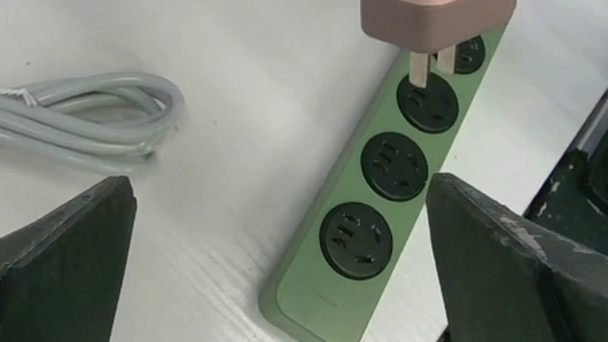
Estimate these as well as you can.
Query: if the fingers only open to 2 centimetres, is the black round socket located at [355, 236] too wide for them? Return JSON.
Result: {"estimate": true}
Query: Tell me the move, in the camera's own directions (left/right, up/down, forward/back), that brings the green power strip located at [327, 280] to where the black round socket located at [355, 236] is. [cm] Count right and up and forward as positive. Return JSON.
Result: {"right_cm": 1.4, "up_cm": 1.8, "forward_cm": 1.0}
